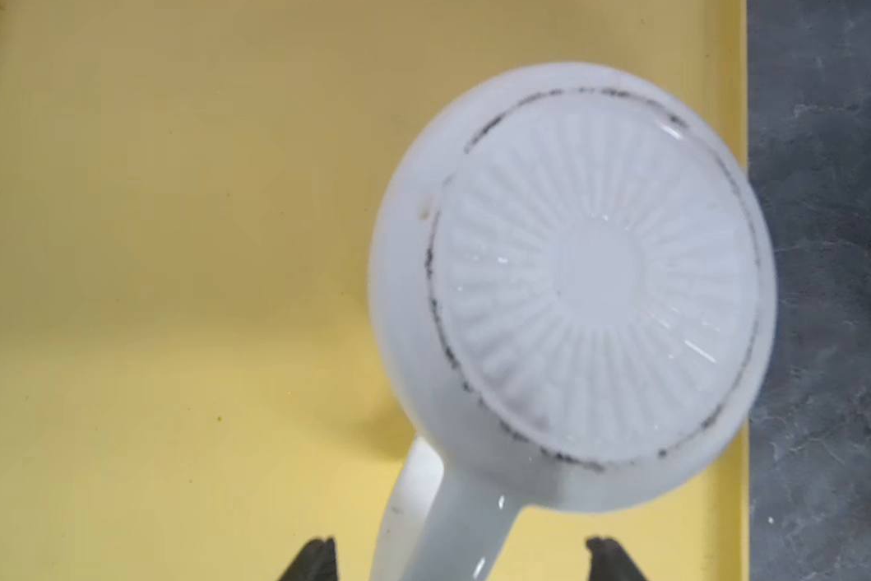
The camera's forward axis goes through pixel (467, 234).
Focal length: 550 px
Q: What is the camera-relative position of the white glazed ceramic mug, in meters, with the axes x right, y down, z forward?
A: (0.025, 0.005, 0.113)
